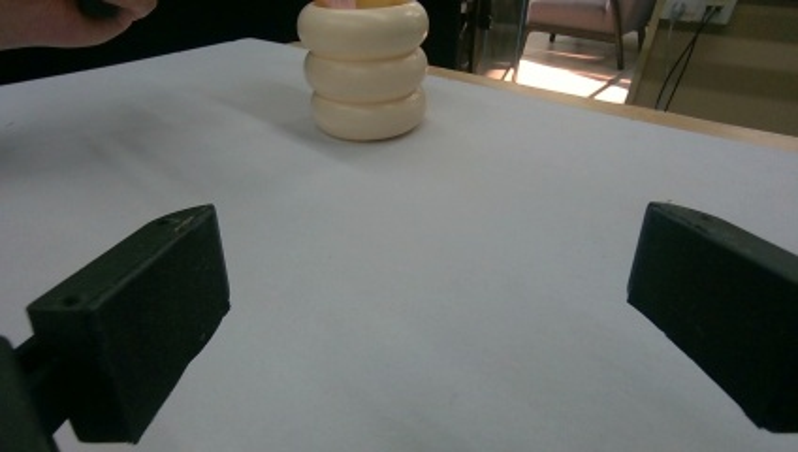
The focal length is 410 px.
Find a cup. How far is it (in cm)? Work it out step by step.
Position in the image: (367, 59)
Edges: (303, 70), (424, 70)
Span in pixels = 424 - 303 = 121 px
Real span ~ 9.6 cm
Distance = focal length * real span / span in pixels = 410 * 9.6 / 121 = 32.5 cm
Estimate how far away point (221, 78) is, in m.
0.501
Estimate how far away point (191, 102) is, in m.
0.430
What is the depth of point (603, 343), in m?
0.173
